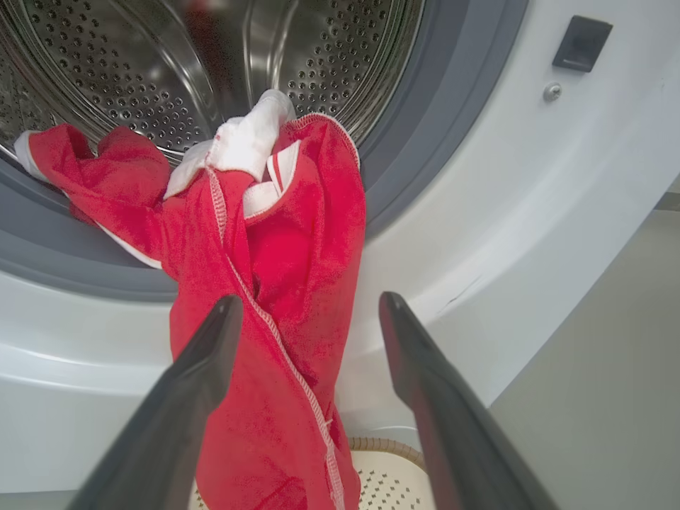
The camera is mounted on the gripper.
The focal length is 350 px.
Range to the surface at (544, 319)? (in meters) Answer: The depth is 0.28 meters.
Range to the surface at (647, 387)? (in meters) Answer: The depth is 0.61 meters.
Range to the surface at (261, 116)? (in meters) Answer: The depth is 0.19 meters.
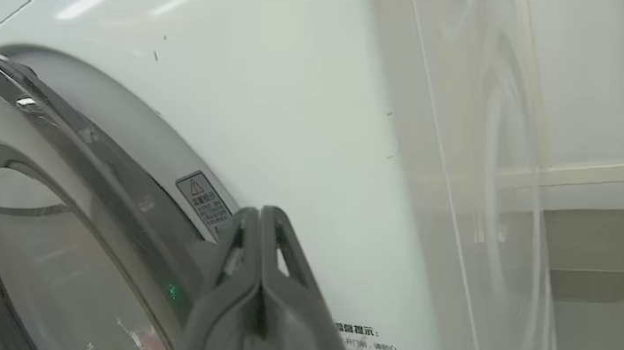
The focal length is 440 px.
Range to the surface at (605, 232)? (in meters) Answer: The depth is 0.92 meters.
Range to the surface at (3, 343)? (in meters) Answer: The depth is 0.43 meters.
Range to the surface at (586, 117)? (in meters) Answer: The depth is 0.88 meters.
